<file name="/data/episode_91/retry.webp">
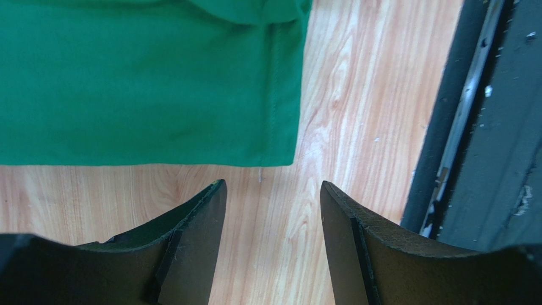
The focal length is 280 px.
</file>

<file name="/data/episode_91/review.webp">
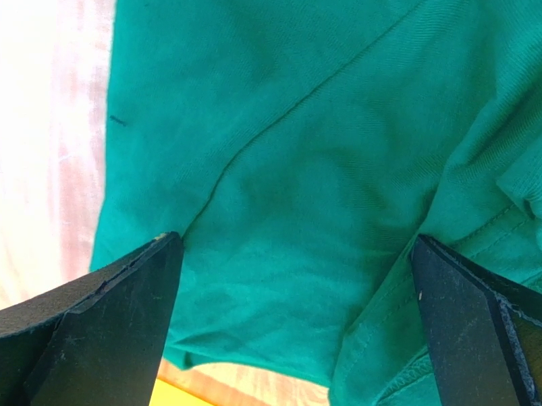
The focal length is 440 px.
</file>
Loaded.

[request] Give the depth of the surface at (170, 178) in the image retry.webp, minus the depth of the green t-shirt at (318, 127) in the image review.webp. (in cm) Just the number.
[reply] 3.8
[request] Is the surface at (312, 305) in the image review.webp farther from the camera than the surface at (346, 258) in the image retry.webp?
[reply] Yes.
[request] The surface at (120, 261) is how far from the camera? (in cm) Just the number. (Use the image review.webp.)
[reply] 11.9
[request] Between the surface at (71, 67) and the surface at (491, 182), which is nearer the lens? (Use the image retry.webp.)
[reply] surface at (71, 67)
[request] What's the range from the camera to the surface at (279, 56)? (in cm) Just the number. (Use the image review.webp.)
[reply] 13.1
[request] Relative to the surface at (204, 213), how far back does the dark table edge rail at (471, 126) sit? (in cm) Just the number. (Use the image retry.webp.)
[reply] 10.2
